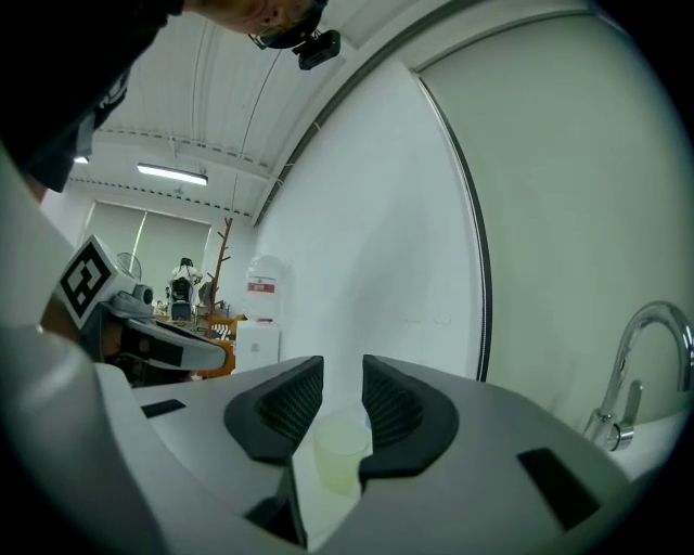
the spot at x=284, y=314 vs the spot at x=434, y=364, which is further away spot at x=284, y=314
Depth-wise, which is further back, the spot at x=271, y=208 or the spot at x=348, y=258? spot at x=271, y=208
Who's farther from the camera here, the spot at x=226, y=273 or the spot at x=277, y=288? spot at x=226, y=273
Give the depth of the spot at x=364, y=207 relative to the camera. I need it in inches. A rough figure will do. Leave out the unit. 23
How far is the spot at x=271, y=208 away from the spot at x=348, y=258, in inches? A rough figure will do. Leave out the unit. 95
